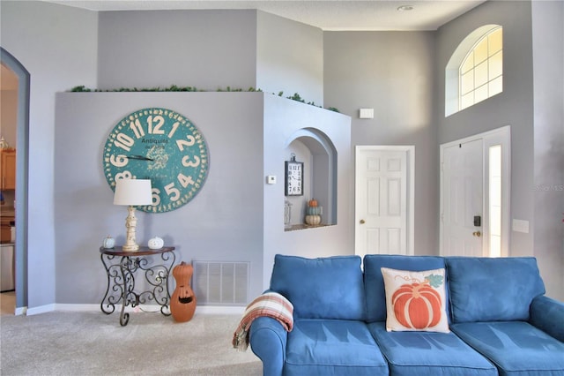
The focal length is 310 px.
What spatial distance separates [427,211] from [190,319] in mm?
3454

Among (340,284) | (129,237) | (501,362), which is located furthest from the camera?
(129,237)

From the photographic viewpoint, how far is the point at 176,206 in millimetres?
3473

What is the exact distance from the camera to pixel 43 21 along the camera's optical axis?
3.49 metres

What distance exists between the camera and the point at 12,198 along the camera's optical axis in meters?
5.05

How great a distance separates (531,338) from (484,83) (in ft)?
9.81

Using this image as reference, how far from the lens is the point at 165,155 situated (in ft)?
11.4

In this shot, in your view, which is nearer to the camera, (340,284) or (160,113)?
(340,284)

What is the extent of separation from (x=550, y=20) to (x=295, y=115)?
2.58 m

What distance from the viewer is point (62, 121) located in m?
3.50

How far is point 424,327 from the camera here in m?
2.00

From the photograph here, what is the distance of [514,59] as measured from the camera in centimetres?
309

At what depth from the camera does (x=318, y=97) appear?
14.6 feet

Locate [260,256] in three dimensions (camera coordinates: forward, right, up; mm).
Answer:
(3482, -240, -758)

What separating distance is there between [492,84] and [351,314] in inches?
123

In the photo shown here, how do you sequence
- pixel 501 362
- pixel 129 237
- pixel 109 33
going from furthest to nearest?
pixel 109 33
pixel 129 237
pixel 501 362

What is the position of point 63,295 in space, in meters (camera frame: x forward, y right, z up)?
(3.49, -2.44, -1.19)

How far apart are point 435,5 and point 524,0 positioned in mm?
1034

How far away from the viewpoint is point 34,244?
11.2 ft

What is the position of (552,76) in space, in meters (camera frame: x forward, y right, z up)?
(2.89, 2.49, 1.03)

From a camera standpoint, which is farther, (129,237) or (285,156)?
(285,156)

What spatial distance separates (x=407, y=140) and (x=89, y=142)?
4.09m

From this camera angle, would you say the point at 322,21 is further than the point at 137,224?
Yes
